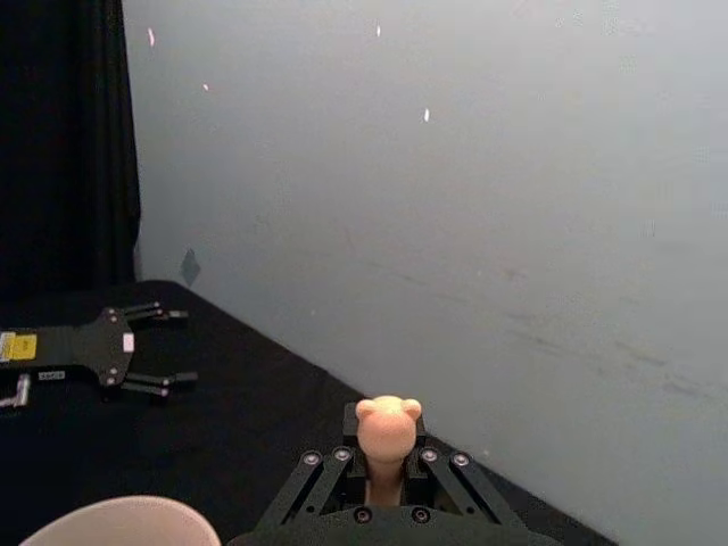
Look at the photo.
(1) What depth does the camera see the spot at 250,321 at?
Solution: That's 75.8 centimetres.
(2) Tell me the distance from the camera to the spot at 336,93.
Solution: Somewhere near 55.5 centimetres.
(3) How much farther away does the spot at 321,371 sit than the spot at 552,255?
Solution: Roughly 22.2 centimetres.
(4) Estimate how far from the lens the spot at 514,322 is.
Solution: About 45.5 centimetres from the camera.
(5) In this picture, how far from the camera is the spot at 625,422?
Solution: Maybe 40.1 centimetres.
(6) Depth to the spot at 612,391, please.
Solution: Around 40.4 centimetres.
(7) How far apart are the spot at 321,371 and the spot at 514,322 in real space, point to point?
Solution: Looks like 29.7 centimetres.
